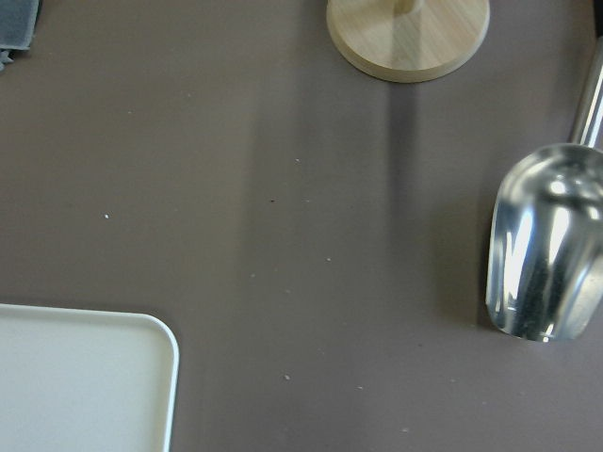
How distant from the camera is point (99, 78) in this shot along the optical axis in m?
0.42

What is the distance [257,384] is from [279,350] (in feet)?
0.10

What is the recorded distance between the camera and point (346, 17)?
1.314ft

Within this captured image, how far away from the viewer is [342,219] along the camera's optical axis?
0.37 meters

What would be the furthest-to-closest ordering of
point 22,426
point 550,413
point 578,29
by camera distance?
point 578,29 > point 22,426 > point 550,413

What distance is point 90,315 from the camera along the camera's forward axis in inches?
14.27

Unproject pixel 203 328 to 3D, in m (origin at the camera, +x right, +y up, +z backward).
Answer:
(-0.080, -0.084, -0.355)

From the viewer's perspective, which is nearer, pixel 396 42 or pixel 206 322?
pixel 206 322

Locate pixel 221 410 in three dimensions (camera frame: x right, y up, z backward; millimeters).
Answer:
(-63, -144, -338)

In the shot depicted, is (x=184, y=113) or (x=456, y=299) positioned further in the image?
(x=184, y=113)

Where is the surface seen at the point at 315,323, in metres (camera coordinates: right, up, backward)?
(0.010, -0.079, -0.347)

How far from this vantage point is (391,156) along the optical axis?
37.5 centimetres

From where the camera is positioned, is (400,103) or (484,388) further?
(400,103)

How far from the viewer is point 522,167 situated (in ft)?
1.11

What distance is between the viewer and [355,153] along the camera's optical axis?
0.38m

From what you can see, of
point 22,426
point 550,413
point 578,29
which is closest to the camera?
point 550,413

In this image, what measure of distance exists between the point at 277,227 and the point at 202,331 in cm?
10.5

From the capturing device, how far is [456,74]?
1.265 feet

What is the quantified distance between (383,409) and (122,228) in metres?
0.26

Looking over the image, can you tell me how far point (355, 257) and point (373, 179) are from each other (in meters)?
0.07

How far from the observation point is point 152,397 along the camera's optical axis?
0.34 metres

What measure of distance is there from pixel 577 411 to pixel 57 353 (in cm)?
40.5

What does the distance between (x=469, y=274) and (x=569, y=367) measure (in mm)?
96
